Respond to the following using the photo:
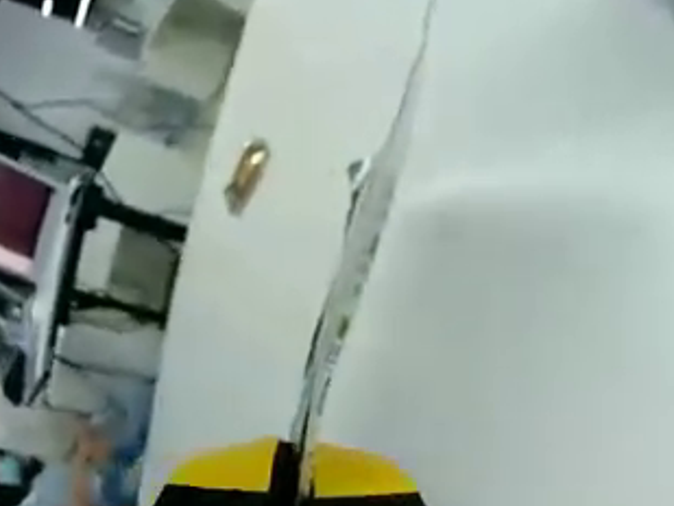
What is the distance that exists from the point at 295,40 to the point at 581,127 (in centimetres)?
31.9

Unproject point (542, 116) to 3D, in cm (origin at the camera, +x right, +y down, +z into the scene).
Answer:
(7.9, -5.0, 15.8)

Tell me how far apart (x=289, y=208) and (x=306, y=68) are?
13.0 centimetres

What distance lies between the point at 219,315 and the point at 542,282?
26.2 cm

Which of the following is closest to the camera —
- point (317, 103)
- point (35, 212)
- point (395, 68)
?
point (395, 68)

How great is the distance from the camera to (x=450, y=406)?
15.7cm

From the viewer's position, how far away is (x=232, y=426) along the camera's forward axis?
11.00 inches

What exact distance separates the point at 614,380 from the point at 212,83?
11.675 ft

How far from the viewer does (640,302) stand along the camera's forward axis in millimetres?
112

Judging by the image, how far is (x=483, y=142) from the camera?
0.181 meters

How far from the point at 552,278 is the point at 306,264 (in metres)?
0.153

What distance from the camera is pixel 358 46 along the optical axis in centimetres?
29.1

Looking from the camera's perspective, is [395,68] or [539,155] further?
[395,68]

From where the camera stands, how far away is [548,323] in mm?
136

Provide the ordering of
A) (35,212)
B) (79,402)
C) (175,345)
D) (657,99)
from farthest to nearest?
1. (79,402)
2. (35,212)
3. (175,345)
4. (657,99)

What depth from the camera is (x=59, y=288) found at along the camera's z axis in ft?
1.485

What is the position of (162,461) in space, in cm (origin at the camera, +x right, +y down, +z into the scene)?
(-15.2, 19.0, 36.4)

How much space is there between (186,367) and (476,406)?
11.55 inches

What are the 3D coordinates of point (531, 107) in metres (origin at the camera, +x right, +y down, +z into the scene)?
(0.077, -0.055, 0.163)

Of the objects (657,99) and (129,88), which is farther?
(129,88)

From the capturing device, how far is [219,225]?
1.340 ft

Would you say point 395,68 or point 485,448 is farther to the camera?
point 395,68

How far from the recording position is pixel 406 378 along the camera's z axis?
17.8cm
